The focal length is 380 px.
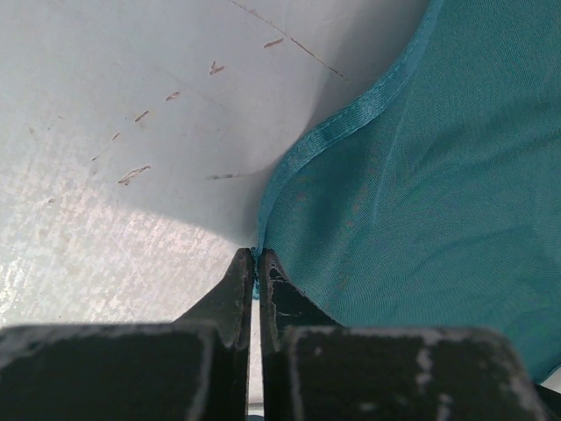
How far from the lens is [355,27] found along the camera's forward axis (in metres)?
0.122

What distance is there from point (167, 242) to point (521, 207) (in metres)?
0.194

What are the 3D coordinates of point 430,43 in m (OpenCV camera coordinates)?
(0.053, -0.059, 0.135)

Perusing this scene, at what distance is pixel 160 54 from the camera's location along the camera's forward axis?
0.105 metres

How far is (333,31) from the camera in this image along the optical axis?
4.73 inches

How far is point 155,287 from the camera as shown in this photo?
0.501 ft

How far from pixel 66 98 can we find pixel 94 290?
2.97 inches

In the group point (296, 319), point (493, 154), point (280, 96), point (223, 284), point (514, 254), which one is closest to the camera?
point (296, 319)

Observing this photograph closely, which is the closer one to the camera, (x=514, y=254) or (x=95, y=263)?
(x=95, y=263)

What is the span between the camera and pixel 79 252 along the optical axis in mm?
131

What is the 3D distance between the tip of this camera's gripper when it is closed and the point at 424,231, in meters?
0.094

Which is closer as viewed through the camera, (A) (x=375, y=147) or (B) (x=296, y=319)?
(B) (x=296, y=319)

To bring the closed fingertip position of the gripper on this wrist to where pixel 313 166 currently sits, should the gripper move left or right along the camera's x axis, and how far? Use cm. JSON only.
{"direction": "right", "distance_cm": 2.1}

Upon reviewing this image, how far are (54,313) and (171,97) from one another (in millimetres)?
97

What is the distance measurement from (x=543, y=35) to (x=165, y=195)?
159 mm

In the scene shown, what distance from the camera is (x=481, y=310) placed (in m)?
0.270

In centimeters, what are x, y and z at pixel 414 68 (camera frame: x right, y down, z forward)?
(4.8, -5.1, 13.8)

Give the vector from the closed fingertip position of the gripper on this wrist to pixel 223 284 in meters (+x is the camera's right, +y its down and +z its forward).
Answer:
(-0.007, 0.002, -0.046)

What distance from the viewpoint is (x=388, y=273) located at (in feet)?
0.666

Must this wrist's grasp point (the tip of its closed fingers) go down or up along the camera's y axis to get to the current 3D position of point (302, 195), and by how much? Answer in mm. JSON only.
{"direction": "up", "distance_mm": 25}

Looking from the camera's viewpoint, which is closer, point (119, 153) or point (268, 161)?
point (119, 153)

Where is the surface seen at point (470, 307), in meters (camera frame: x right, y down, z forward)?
(0.129, 0.066, 0.261)

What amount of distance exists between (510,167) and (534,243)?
0.259ft

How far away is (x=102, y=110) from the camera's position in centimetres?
10.8

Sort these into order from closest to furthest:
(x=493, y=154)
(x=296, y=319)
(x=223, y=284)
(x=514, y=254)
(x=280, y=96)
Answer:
(x=296, y=319)
(x=223, y=284)
(x=280, y=96)
(x=493, y=154)
(x=514, y=254)

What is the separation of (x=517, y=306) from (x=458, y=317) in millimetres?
62

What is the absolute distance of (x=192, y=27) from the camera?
0.343 feet
